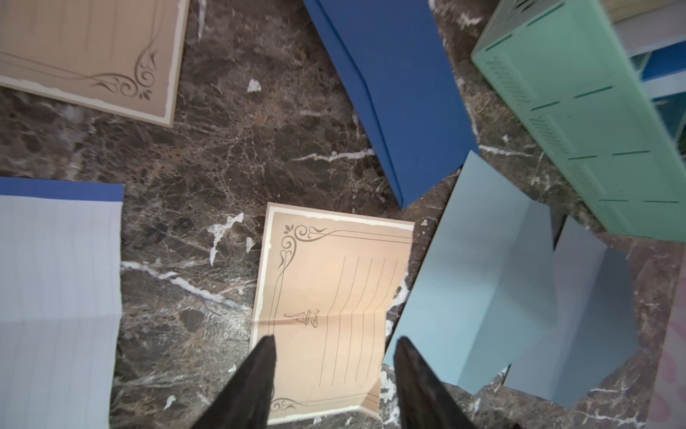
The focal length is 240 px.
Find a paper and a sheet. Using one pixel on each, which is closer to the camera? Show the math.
Paper: at (334, 258), depth ~ 19.7 cm
Sheet: at (94, 54), depth ~ 14.7 cm
Comparison: 14.7 < 19.7
Closer to the camera: sheet
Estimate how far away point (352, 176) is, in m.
0.211
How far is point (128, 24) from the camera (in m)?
0.151
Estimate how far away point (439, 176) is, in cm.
23.8
